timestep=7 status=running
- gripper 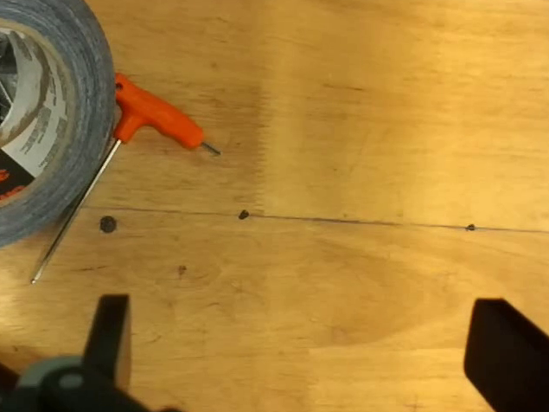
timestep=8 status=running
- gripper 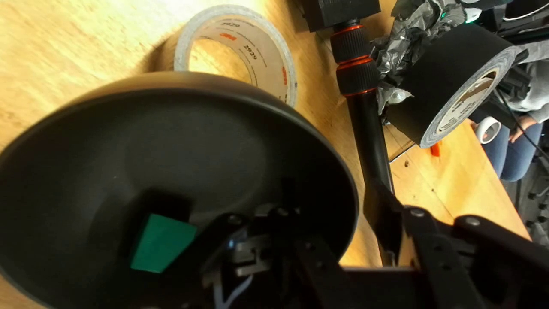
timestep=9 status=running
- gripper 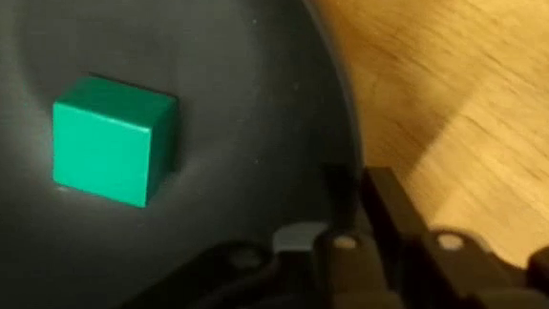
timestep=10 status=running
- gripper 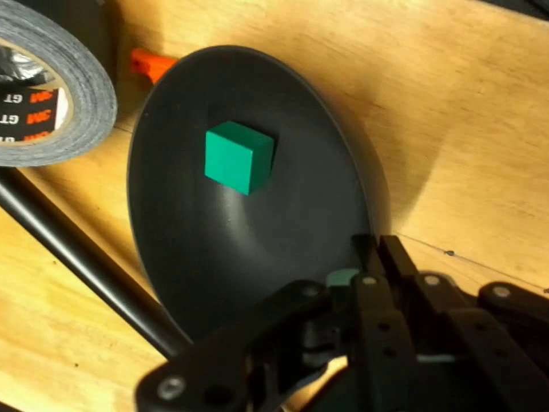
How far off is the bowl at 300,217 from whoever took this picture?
0.247 m from the camera.
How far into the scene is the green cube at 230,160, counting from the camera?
0.235 m, roughly.
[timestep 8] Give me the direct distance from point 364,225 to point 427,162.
0.149 m or so.
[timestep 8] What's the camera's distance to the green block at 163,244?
I'd say 0.197 m.
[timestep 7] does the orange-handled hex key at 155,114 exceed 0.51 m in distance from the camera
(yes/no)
no
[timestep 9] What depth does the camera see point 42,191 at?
It's roughly 0.254 m from the lens.
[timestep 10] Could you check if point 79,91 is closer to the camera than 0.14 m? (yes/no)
no
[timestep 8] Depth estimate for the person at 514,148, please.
1.398 m, roughly.
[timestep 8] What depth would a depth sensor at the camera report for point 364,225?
The camera is 0.358 m from point 364,225.
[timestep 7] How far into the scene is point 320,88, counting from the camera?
About 0.376 m.
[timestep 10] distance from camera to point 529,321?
Estimated at 0.106 m.
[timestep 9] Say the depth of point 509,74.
Roughly 0.264 m.
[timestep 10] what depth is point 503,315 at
The camera is 0.111 m from point 503,315.
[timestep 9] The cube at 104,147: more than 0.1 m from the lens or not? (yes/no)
yes
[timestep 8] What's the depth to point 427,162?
Its depth is about 0.434 m.
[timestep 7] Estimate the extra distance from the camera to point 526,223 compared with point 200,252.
That's about 0.066 m.
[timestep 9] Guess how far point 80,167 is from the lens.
The camera is 0.243 m from point 80,167.
